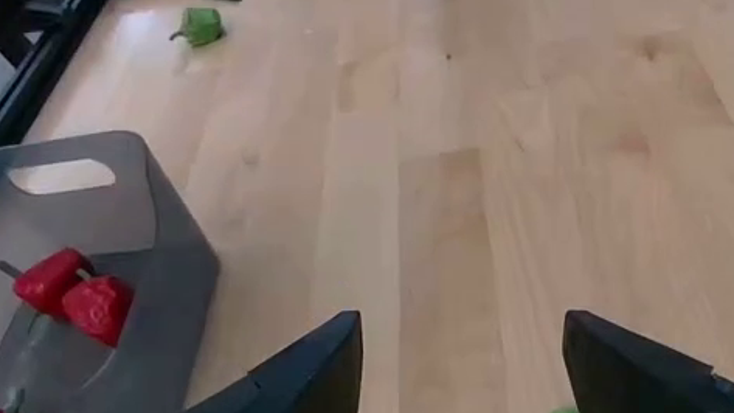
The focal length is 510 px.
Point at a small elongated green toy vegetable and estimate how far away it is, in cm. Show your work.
Position in the image: (200, 30)
Endpoints: (180, 27), (222, 27)
Size in pixels = 222 − 180 = 42 px
Actual size ≈ 3.3 cm
Depth = focal length × actual size ÷ size in pixels = 510 × 3.3 ÷ 42 = 40.1 cm
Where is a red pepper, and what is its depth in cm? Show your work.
Position in the image: (96, 301)
Endpoints: (84, 332), (114, 278)
Size in pixels = √((114 − 84)² + (332 − 278)²) = 62 px
Actual size ≈ 3.0 cm
Depth = focal length × actual size ÷ size in pixels = 510 × 3.0 ÷ 62 = 24.7 cm
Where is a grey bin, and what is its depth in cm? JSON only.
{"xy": [103, 390], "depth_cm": 18.5}
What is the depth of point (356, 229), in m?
0.279
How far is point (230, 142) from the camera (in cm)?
34.0
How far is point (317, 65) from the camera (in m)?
0.370
